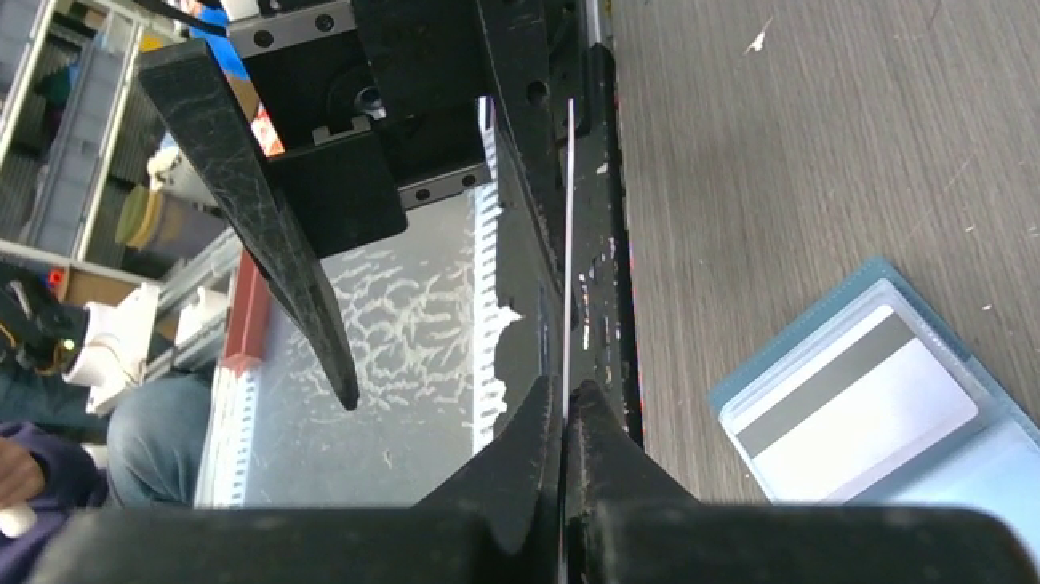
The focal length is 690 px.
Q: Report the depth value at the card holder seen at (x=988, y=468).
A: Roughly 9.7in
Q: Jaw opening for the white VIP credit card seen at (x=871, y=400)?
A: Roughly 2.1in
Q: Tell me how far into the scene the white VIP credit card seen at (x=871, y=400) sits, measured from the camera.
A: Roughly 10.8in
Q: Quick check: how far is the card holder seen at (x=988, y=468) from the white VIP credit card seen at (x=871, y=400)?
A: Roughly 1.8in
